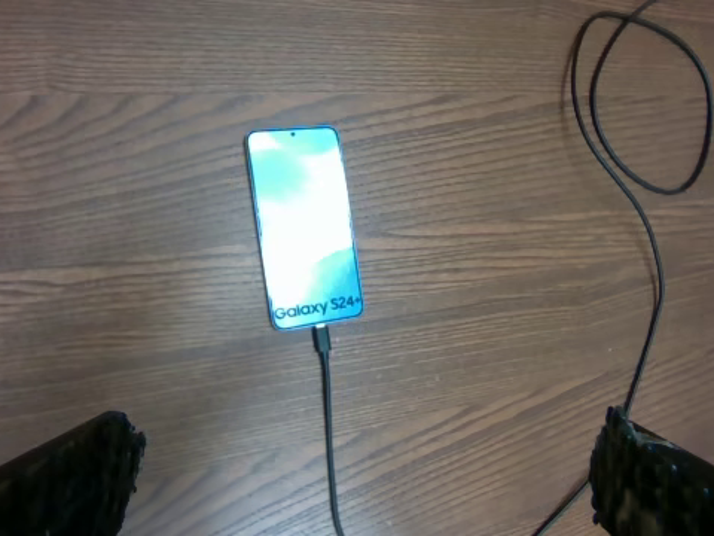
> My fingers vs the phone at <296, 158>: how far apart, left to right?
0.059 meters left
> What's the approach distance from the fingertips to the phone at <296, 158>?
0.313 meters
